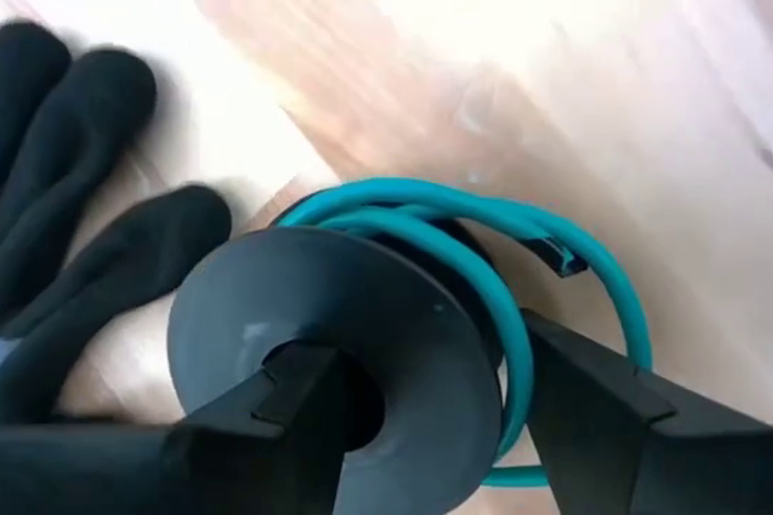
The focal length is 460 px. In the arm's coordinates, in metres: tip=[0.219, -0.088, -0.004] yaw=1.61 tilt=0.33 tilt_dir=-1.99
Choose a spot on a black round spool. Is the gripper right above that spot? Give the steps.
Black round spool: at (338, 336)
Going straight down, the gripper lands at: (431, 332)
Error right in the picture ≈ -0.011 m
Error up in the picture ≈ 0.009 m
Picture right, in the arm's axes = (cos(yaw), sin(yaw)) = (cos(1.61), sin(1.61)) = (-0.039, 0.999)
Picture up, in the arm's axes = (-sin(yaw), cos(yaw)) = (-0.999, -0.039)
Move = error right * picture right + error up * picture up = -0.011 * (-0.039, 0.999) + 0.009 * (-0.999, -0.039) = (-0.009, -0.011) m
New position = tip + move = (0.219, -0.088) + (-0.009, -0.011) = (0.210, -0.099) m
Distance to move = sqrt((-0.009)^2 + (-0.011)^2) = 0.014 m
Lined up (within 0.02 m)? 0.014 < 0.02, so yes
